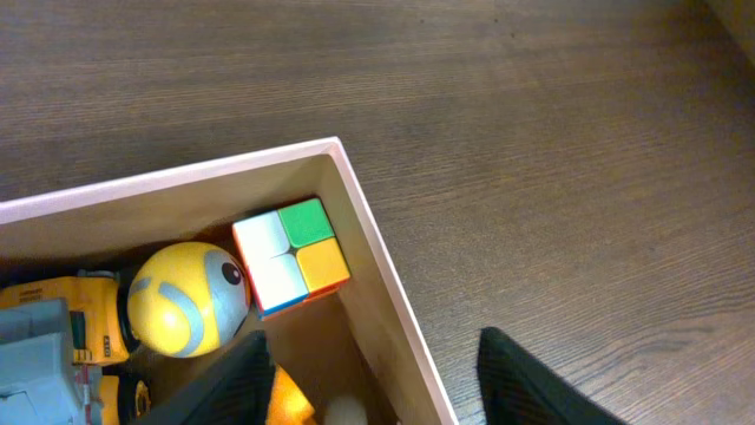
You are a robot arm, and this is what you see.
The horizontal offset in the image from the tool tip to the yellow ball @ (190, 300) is nine centimetres left.
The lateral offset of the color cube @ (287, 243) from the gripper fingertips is five centimetres left.
